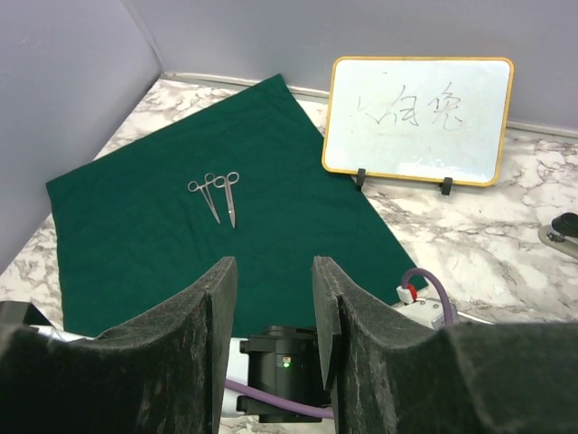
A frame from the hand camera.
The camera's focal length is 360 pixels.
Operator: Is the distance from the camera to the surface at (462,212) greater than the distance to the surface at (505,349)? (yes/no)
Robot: Yes
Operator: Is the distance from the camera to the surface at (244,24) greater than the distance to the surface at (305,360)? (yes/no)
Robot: Yes
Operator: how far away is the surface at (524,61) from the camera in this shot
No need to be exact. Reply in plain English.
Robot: The distance between the camera and the surface at (524,61) comes out to 59 cm.
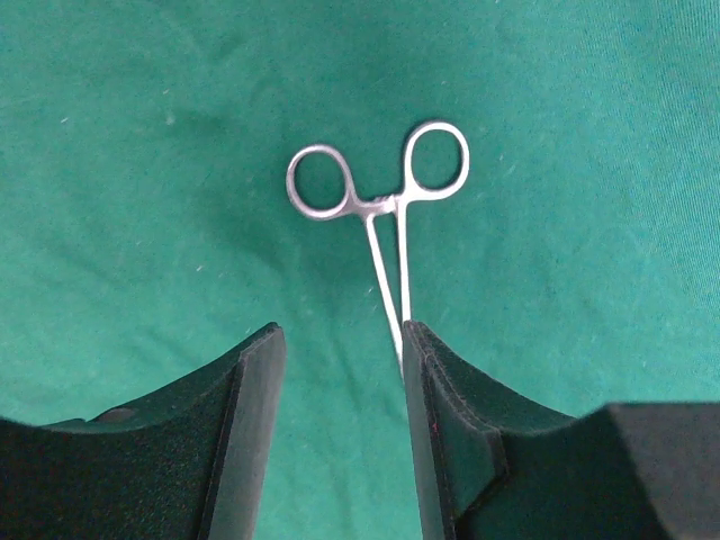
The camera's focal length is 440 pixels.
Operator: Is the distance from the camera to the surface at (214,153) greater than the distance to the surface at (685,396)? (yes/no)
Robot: No
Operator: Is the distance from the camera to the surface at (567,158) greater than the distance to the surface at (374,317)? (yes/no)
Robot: No
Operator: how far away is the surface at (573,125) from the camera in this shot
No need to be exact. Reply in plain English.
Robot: The distance between the camera and the surface at (573,125) comes out to 14 cm.
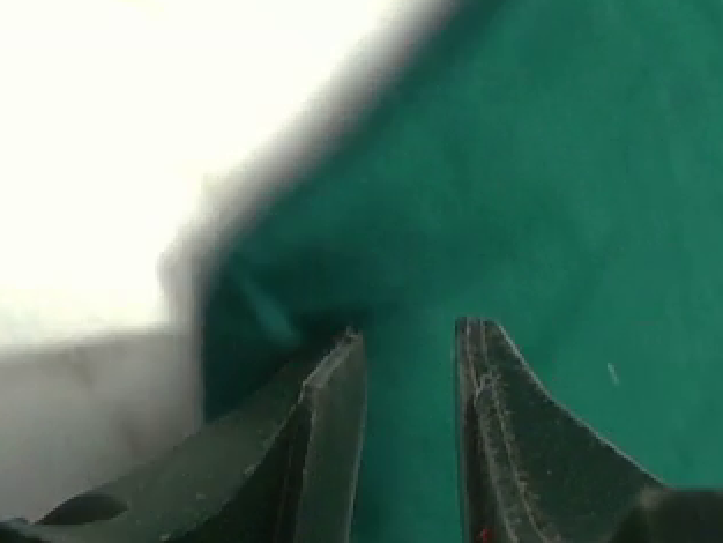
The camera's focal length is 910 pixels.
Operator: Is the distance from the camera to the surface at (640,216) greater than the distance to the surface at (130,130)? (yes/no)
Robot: Yes
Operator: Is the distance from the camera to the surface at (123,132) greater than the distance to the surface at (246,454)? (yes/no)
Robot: Yes
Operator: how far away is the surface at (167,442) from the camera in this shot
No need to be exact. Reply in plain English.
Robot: The distance between the camera and the surface at (167,442) comes out to 13 cm.
